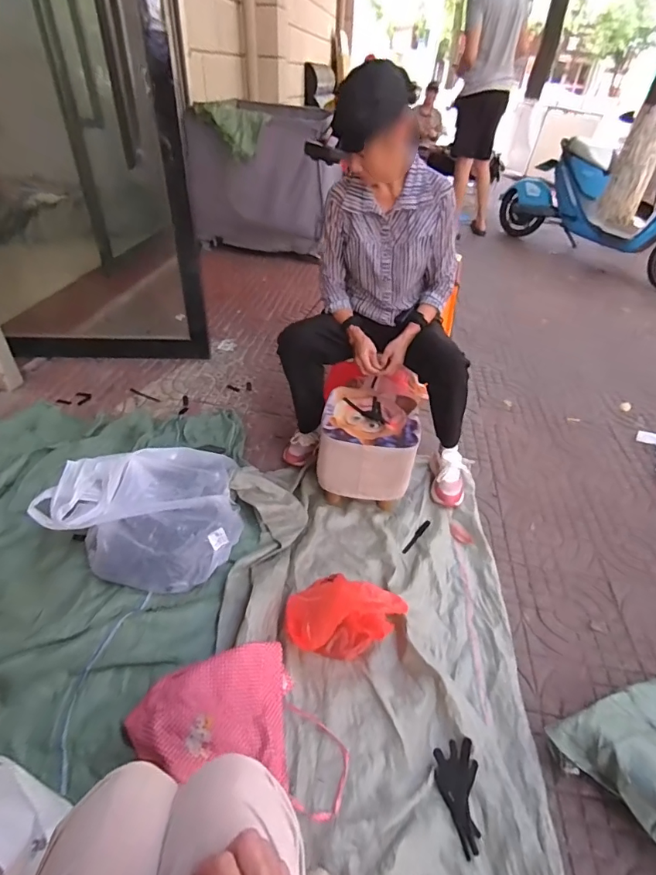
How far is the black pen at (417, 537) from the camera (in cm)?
123.1
